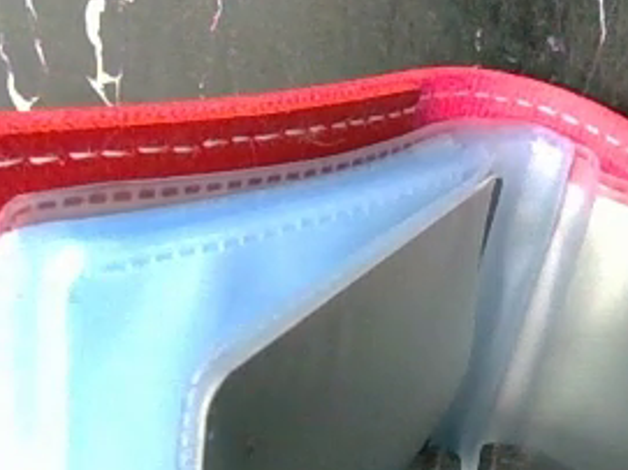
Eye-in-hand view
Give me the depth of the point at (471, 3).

13.3 cm.

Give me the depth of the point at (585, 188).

11.5 cm.

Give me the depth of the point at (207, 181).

9.7 cm.

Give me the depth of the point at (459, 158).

11.5 cm.

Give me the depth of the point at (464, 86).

11.6 cm.

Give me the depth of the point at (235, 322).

9.6 cm.

